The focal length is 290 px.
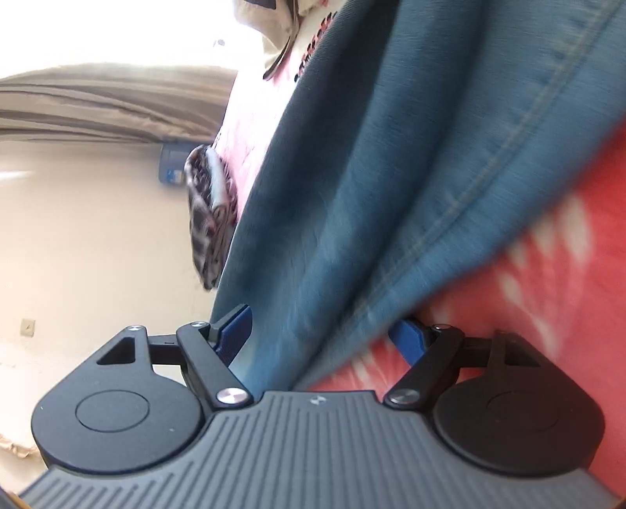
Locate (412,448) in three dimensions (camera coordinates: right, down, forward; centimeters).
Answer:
(1.7, 3.6, 4.2)

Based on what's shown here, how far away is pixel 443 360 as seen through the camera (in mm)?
72

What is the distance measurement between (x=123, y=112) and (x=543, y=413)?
1.925m

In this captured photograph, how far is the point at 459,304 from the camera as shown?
0.103m

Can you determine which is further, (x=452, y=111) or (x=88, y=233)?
(x=88, y=233)

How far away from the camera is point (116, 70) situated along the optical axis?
1.083 meters

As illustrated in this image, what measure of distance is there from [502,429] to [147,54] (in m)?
1.863

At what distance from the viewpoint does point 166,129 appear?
1.453m

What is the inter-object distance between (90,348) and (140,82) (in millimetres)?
1415

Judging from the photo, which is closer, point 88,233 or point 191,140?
point 88,233

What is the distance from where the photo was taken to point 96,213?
134.4 cm

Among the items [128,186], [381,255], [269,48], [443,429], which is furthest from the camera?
[128,186]

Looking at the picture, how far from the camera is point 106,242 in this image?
1.294 meters

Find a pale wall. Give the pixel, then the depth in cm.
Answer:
(78,235), 123.4 cm

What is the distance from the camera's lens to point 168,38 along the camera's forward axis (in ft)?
4.565

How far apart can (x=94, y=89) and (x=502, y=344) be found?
1941mm

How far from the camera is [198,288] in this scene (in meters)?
1.395

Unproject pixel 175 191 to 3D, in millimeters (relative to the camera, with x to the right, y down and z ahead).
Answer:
(-901, -368, 1655)
